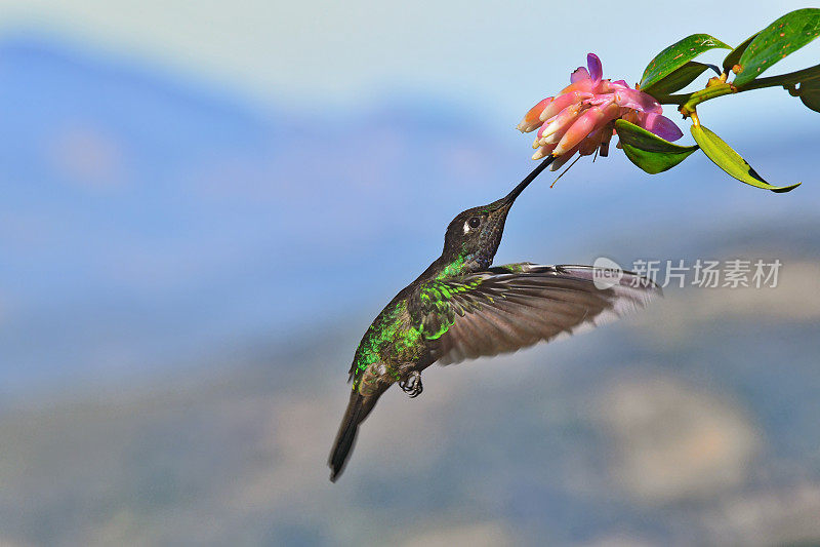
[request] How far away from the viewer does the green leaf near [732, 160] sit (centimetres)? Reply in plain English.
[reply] 35.6 centimeters, roughly.
